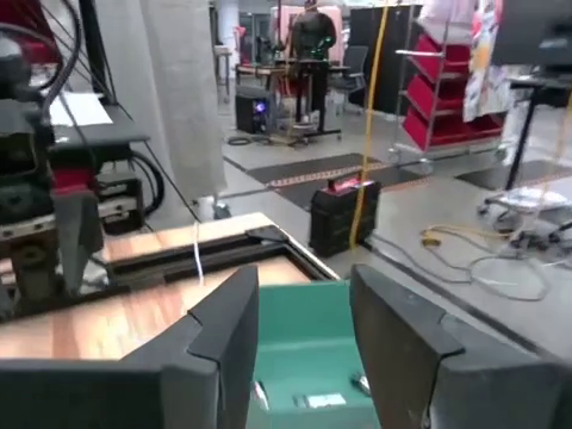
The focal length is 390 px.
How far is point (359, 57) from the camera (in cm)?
522.5
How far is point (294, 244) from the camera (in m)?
0.66
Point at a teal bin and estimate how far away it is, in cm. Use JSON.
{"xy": [305, 393], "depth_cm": 39.8}
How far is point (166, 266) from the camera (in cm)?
60.5
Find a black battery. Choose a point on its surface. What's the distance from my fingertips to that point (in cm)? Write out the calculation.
Where the fingertips would meet: pixel (302, 281), depth ≈ 10.9 cm
Black battery: pixel (335, 198), depth ≈ 218.3 cm
Ahead = object depth − fingertip depth = 218.3 − 10.9 = 207.4 cm
Right of the fingertips ≈ 38.7 cm
Down from the fingertips ≈ -11.5 cm
Straight-line distance = √(ahead² + right² + down²) = √(207.4² + 38.7² + (-11.5)²) = 211.3 cm
